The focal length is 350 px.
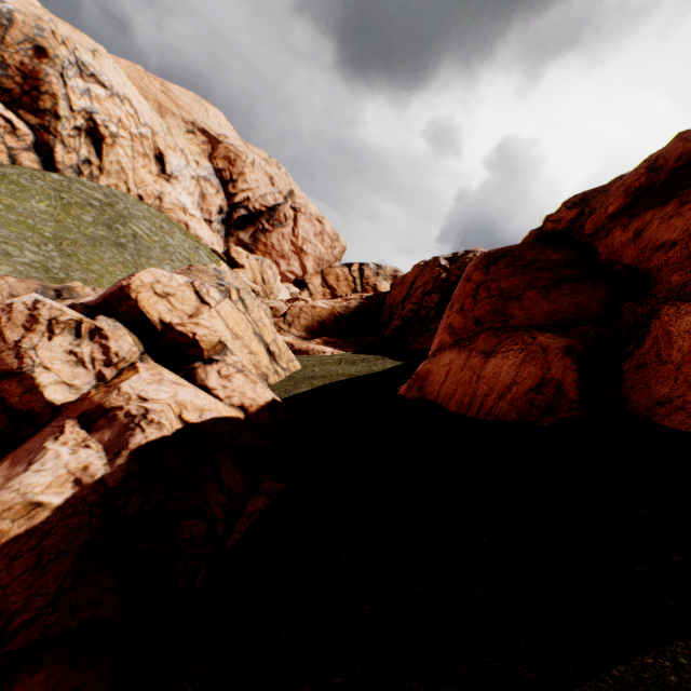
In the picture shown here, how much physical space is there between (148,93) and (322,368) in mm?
53668

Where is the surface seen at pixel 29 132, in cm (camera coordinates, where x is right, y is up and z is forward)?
(-2698, 1822, 2952)

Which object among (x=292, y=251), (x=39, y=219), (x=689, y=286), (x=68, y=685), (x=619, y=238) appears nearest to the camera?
(x=68, y=685)

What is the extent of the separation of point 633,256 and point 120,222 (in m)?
36.0

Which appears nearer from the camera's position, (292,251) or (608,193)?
(608,193)

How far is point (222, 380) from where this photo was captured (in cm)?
1556

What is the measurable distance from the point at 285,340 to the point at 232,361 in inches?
499

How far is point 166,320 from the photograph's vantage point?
15.5 metres

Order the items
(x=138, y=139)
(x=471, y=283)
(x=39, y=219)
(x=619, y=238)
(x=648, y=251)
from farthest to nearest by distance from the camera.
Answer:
(x=138, y=139)
(x=39, y=219)
(x=471, y=283)
(x=619, y=238)
(x=648, y=251)

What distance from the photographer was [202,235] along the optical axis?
4738 cm

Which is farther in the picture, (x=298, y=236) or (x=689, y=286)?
(x=298, y=236)

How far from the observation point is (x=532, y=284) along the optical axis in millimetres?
10703

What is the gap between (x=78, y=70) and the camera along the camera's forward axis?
31656mm

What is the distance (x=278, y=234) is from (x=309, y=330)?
107ft

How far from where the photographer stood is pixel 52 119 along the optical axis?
30.4 m

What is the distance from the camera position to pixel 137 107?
37.6 metres

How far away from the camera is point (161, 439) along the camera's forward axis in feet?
32.5

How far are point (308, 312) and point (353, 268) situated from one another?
34.3 m

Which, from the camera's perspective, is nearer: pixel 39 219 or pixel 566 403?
pixel 566 403

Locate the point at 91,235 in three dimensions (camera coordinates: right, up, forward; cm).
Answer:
(-1966, 847, 2672)

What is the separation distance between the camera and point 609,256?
944 cm

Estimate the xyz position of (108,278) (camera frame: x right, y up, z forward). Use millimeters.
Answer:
(-16655, 4742, 24281)

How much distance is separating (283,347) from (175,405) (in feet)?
35.8
